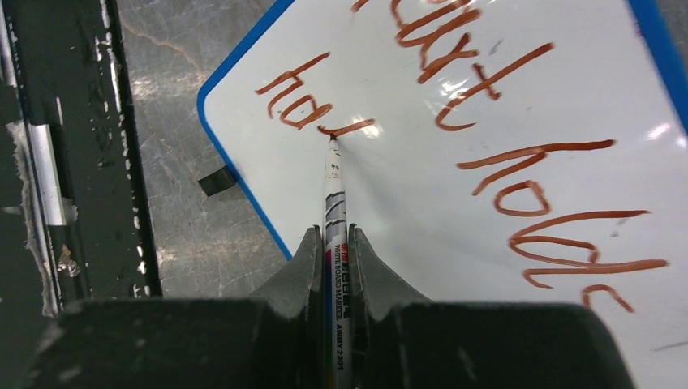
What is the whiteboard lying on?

The whiteboard is lying on a grey, mottled surface.

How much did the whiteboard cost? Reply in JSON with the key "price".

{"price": "can't tell from the photo"}

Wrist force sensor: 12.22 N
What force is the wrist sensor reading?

12.22 N

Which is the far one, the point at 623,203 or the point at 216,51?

the point at 216,51

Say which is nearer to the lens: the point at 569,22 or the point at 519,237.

the point at 569,22

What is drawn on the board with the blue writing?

The writing on the board is actually orange-brown, not blue, and it looks like handwritten letters.

